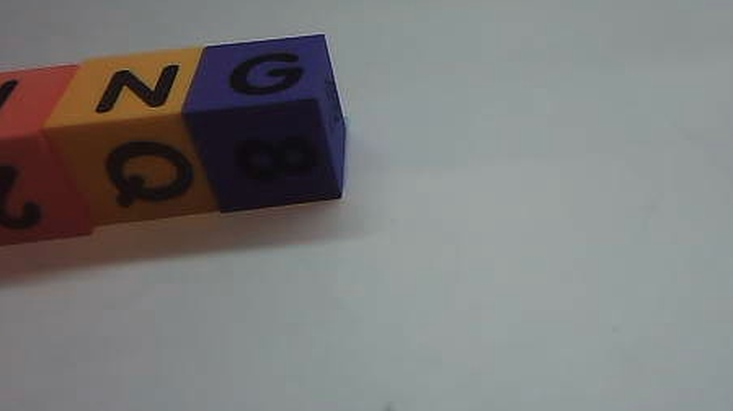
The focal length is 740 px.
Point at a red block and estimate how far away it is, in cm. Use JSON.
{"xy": [8, 188], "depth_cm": 29.7}
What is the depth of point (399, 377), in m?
0.249
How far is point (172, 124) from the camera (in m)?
0.291
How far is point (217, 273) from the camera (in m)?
0.293
